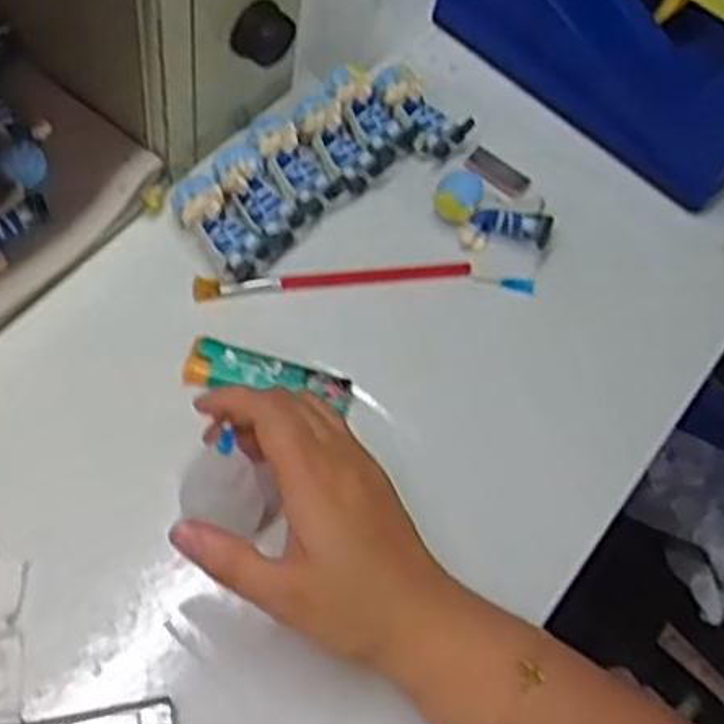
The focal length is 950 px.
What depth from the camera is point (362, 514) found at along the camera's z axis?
381mm

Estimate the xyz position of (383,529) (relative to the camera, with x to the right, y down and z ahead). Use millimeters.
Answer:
(6, 63, 385)

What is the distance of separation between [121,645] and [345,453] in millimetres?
122

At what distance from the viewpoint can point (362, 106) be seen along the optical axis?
51.9 cm

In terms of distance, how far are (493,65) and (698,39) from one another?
4.95 inches

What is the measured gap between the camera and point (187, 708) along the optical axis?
1.295ft

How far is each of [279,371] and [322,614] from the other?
0.124 meters

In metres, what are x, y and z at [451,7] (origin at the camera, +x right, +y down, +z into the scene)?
(0.056, -0.222, 0.580)

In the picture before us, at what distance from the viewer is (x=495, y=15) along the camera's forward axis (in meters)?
0.561

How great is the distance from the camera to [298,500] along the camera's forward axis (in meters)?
0.377

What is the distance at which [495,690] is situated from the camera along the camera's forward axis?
379 millimetres

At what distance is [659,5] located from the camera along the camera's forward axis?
509 mm

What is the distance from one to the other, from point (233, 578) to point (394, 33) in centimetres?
37.5

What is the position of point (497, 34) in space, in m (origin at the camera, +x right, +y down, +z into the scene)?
(0.081, -0.199, 0.570)

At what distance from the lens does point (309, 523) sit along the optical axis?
1.231 feet

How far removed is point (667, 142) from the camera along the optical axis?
0.531m

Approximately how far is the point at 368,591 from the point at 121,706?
0.112 meters

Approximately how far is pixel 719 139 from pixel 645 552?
0.484 meters
